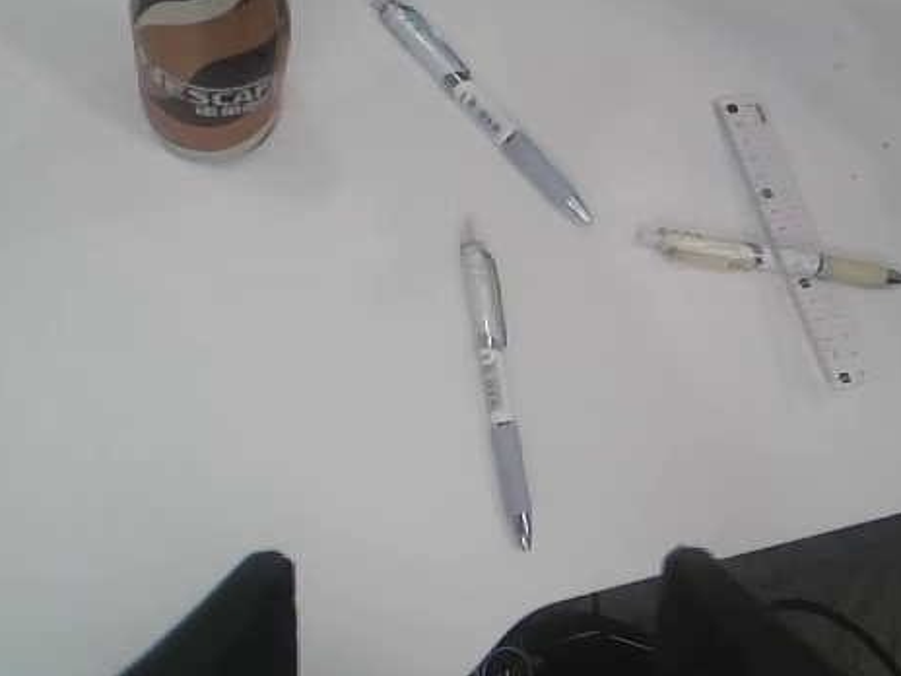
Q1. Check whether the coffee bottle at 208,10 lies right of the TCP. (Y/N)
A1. N

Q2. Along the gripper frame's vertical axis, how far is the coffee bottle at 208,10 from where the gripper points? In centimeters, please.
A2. Up: 6.9 cm

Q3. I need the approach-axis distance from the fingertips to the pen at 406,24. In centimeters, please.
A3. 37.1 cm

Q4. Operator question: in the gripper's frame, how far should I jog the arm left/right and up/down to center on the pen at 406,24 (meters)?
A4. Left: 0.031 m / up: 0.061 m

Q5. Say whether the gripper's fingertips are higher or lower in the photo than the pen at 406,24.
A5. Lower

